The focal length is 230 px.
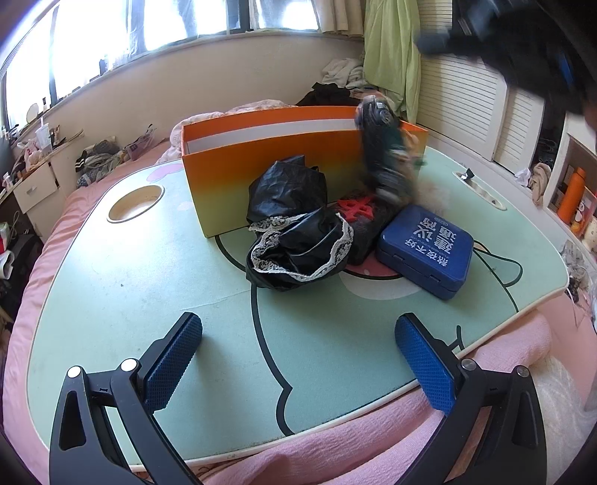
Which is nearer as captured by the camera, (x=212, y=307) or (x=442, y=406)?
(x=442, y=406)

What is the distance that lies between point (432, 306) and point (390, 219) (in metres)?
0.069

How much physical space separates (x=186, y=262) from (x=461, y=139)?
1.127 m

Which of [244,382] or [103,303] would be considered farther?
[103,303]

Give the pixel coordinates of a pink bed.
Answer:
[336, 455]

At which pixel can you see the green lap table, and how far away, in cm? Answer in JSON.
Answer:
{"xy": [112, 291], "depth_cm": 12.8}

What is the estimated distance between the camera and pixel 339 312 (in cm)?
12.5

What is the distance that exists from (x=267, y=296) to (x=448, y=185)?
0.912ft

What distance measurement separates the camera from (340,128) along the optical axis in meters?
0.265

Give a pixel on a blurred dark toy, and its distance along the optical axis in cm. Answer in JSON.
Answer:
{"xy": [384, 149], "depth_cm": 14.4}

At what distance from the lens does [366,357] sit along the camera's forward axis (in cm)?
10.4

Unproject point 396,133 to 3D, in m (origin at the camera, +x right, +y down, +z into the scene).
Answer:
(0.071, -0.083, 0.138)

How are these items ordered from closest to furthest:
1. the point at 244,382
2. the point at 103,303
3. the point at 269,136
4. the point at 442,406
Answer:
the point at 442,406 < the point at 244,382 < the point at 103,303 < the point at 269,136

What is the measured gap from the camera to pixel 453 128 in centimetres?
76.5

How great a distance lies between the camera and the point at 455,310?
0.120 metres

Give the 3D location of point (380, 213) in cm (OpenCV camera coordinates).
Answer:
(5.8, -2.6, 15.2)

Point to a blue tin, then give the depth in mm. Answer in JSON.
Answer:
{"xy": [425, 248], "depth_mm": 131}

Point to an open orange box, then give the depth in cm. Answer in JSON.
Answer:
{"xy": [224, 187], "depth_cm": 15.0}

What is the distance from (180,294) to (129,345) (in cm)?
4.9

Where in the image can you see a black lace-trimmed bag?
(299, 250)

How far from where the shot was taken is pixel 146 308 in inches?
4.78

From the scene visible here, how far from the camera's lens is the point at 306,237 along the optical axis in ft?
0.384

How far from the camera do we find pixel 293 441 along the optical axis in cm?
7.1
